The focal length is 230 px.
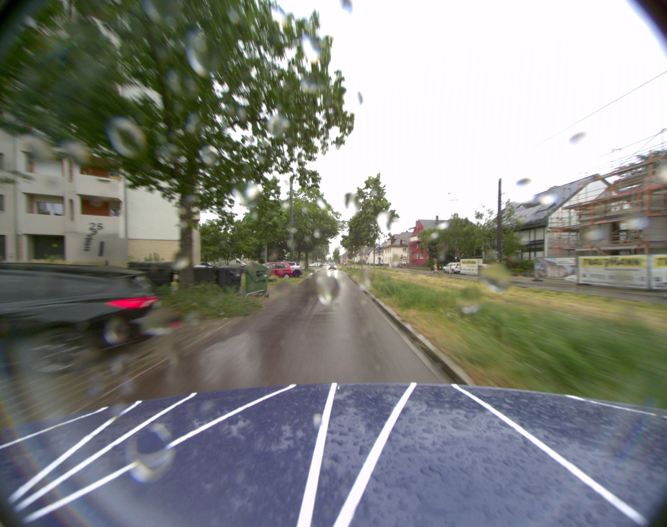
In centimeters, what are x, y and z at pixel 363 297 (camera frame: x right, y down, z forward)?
(127, 137, 1043)

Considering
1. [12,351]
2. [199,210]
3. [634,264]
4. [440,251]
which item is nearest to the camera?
[12,351]

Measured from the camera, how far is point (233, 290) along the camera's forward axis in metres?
8.98

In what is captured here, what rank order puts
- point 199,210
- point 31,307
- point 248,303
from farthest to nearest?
point 199,210
point 248,303
point 31,307

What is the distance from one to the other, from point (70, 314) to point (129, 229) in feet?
64.2

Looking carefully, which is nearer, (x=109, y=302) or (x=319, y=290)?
(x=109, y=302)

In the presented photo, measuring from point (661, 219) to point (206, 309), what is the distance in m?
31.0

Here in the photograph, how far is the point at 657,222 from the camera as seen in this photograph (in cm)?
1808

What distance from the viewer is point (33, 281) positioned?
322 centimetres

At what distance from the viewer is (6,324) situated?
285 centimetres

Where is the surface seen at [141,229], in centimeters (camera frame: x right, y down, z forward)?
(-1520, -284, 1840)

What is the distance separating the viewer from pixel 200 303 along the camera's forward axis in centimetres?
662

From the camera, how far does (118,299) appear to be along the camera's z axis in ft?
11.8

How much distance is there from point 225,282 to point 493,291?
43.7 ft

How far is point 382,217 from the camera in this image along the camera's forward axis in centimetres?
1528

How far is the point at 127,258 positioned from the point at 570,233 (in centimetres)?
3958

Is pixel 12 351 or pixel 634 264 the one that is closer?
pixel 12 351

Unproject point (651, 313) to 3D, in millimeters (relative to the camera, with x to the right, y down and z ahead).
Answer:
(9911, 1474, 7326)

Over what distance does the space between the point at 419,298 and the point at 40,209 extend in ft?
82.0

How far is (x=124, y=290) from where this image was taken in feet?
12.4

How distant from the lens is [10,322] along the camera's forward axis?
287 cm

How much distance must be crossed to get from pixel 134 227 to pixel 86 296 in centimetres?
1933
